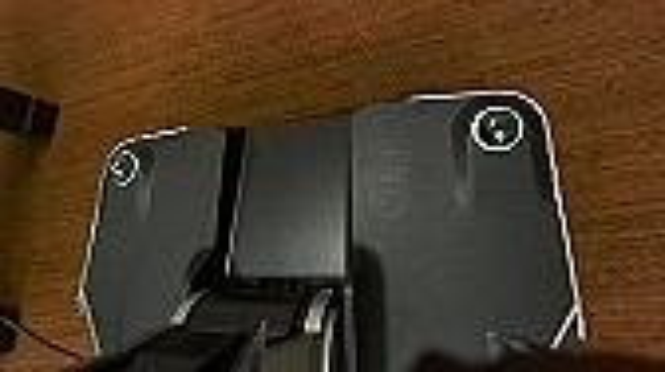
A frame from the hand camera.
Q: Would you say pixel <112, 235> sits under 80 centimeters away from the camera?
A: Yes.
